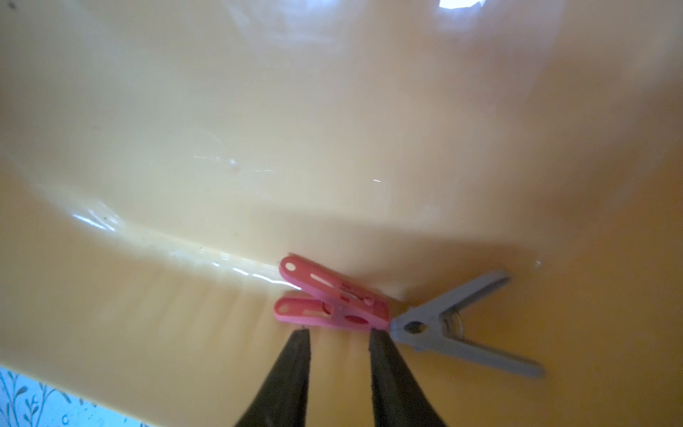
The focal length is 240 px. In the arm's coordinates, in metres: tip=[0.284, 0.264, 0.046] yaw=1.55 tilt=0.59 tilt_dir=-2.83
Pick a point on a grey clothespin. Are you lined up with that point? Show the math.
Grey clothespin: pixel (423, 328)
Spot straight below the gripper: (349, 324)
Offset right in the picture ~ 0.035 m
Offset up in the picture ~ 0.000 m
Picture right, in the arm's axes = (cos(yaw), sin(yaw)) = (cos(1.55), sin(1.55)) = (0.021, 1.000)
Picture up, in the arm's axes = (-sin(yaw), cos(yaw)) = (-1.000, 0.021)
Move = offset right * picture right + offset up * picture up = 0.035 * (0.021, 1.000) + 0.000 * (-1.000, 0.021) = (0.001, 0.035) m
Goal = tip + move = (0.284, 0.264) + (0.001, 0.035) = (0.285, 0.299) m
Distance to move = sqrt(0.001**2 + 0.035**2) = 0.035 m
Lined up (within 0.02 m)? 0.035 >= 0.02, so no
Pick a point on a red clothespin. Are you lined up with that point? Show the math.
Red clothespin: pixel (338, 304)
Spot straight below the gripper: (349, 324)
Offset right in the picture ~ -0.005 m
Offset up in the picture ~ 0.009 m
Picture right, in the arm's axes = (cos(yaw), sin(yaw)) = (cos(1.55), sin(1.55)) = (0.021, 1.000)
Picture up, in the arm's axes = (-sin(yaw), cos(yaw)) = (-1.000, 0.021)
Move = offset right * picture right + offset up * picture up = -0.005 * (0.021, 1.000) + 0.009 * (-1.000, 0.021) = (-0.009, -0.005) m
Goal = tip + move = (0.284, 0.264) + (-0.009, -0.005) = (0.275, 0.259) m
Distance to move = sqrt((-0.009)**2 + (-0.005)**2) = 0.010 m
Lined up (within 0.02 m)? 0.010 < 0.02, so yes
